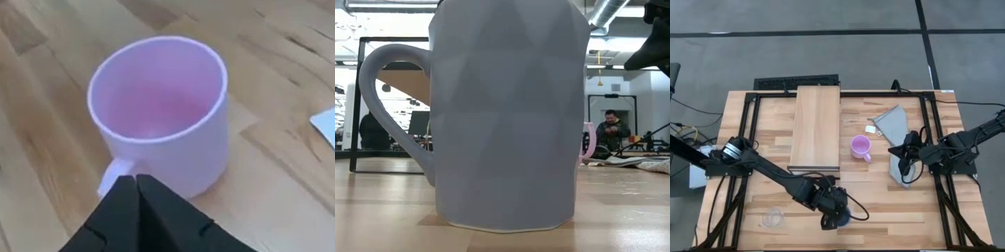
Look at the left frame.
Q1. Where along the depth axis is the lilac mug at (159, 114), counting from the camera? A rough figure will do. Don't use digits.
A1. Three hundred ten millimetres

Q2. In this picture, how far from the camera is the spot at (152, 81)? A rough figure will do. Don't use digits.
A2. Two hundred eighty-eight millimetres

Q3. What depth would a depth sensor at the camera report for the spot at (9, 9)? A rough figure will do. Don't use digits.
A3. Four hundred ninety millimetres

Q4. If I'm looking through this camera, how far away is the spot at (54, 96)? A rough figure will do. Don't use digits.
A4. Three hundred seventy-nine millimetres

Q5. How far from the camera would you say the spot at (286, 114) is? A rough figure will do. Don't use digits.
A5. Three hundred twenty-eight millimetres

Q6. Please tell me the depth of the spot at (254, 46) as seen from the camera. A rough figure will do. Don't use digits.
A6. Three hundred seventy-eight millimetres

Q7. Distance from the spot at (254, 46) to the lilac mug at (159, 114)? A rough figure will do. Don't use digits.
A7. One hundred twenty-five millimetres

